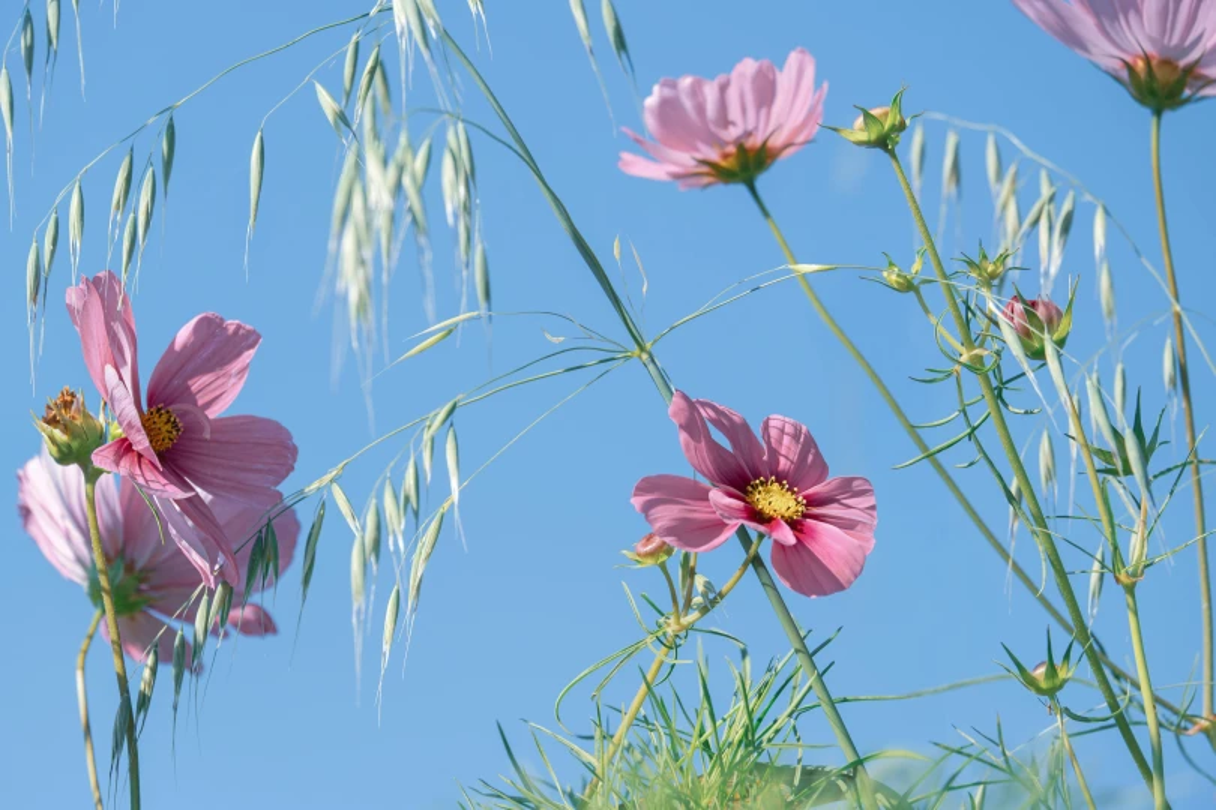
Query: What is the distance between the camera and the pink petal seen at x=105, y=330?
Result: 41.6 centimeters
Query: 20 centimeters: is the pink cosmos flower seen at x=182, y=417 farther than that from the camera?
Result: yes
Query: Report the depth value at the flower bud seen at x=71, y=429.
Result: 42.3 centimeters
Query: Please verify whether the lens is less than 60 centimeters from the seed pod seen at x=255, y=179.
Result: yes
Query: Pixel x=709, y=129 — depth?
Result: 44.6 centimeters
